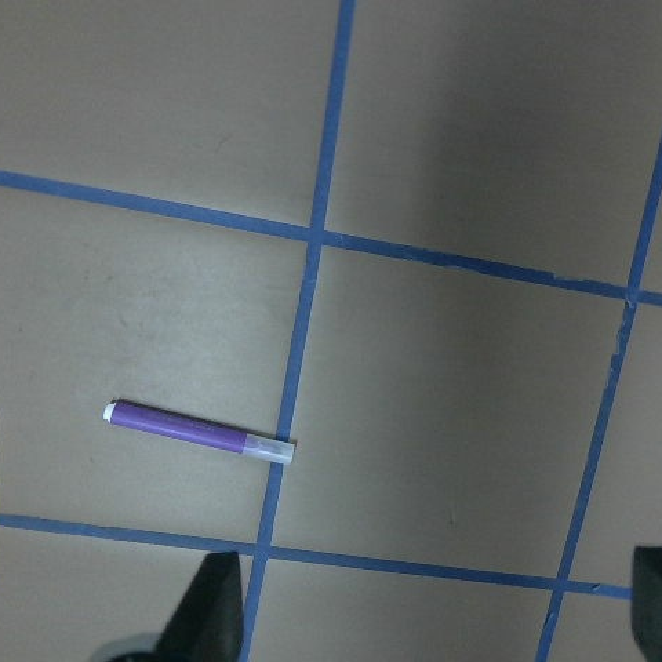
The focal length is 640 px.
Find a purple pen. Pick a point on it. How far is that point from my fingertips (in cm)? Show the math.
Where the fingertips would meet: at (432, 562), depth ≈ 16.0 cm
Purple pen: at (148, 419), depth ≈ 45.1 cm
Forward = object depth - fingertip depth = 45.1 - 16.0 = 29.1 cm
Right of the fingertips ≈ -17.8 cm
Down from the fingertips ≈ 0.3 cm
Straight-line distance = √(forward² + right² + down²) = √(29.1² + (-17.8)² + 0.3²) = 34.1 cm
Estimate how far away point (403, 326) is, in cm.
46.8
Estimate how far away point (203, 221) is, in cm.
43.9
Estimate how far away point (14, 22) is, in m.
0.404
